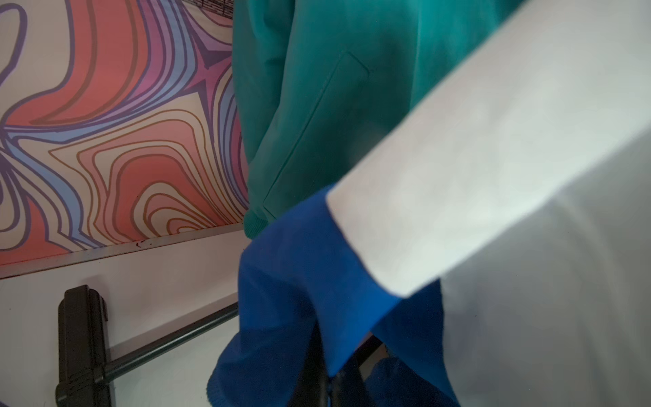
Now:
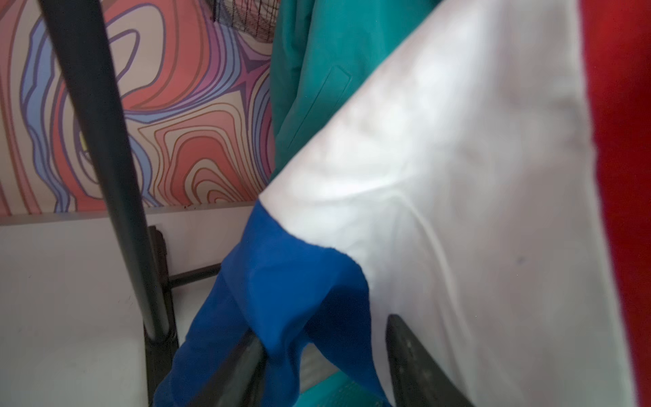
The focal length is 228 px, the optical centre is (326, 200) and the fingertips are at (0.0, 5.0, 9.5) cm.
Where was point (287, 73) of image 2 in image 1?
[259, 66]
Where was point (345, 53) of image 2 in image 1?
[364, 28]
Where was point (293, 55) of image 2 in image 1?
[268, 37]
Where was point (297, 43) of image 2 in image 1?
[275, 17]
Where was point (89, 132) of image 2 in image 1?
out of view
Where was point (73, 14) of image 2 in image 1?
out of view
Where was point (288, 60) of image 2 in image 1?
[259, 44]
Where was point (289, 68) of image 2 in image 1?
[262, 57]
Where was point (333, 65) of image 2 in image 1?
[343, 52]
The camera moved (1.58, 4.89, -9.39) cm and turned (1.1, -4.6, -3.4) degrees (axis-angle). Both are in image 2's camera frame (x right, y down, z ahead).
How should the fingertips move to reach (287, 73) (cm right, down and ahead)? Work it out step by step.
In image 1: (259, 66)
Lens distortion: small
With the camera's turn undone = (259, 66) rotated by (-1.1, 4.6, 3.4) degrees = (287, 71)
Shift in y = 71 − 73 = -2 px, too small to triangulate
Depth by eye ≈ 25.1 cm
Right of the camera ≈ -4.4 cm
Down from the camera ≈ -13.1 cm
From the fingertips = (right, down, depth) − fingertips = (-4.4, -13.1, 25.1) − (0.0, 5.0, 9.5) = (-4.4, -18.1, 15.6) cm
Would the fingertips close on that exact spot? no
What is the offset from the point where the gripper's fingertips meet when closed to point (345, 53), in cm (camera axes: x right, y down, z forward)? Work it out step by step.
In image 1: (364, 28)
Lens distortion: small
With the camera's turn undone = (364, 28) rotated by (-1.1, 4.6, 3.4) degrees = (393, 35)
Shift in x = 393 − 345 = 48 px
Pixels from centre = 393 − 326 = 67 px
Depth = (focal length × move right − pixels from centre × move ahead) / shift = (228 × 1.58 − 67 × (-9.39)) / 48 = (360.24 − (-629.13)) / 48 = 989.37 / 48 = 20.6 cm
Right of the camera ≈ 1.7 cm
Down from the camera ≈ -12.5 cm
From the fingertips = (right, down, depth) − fingertips = (1.7, -12.5, 20.6) − (0.0, 5.0, 9.5) = (1.7, -17.5, 11.1) cm
Would the fingertips close on that exact spot? no
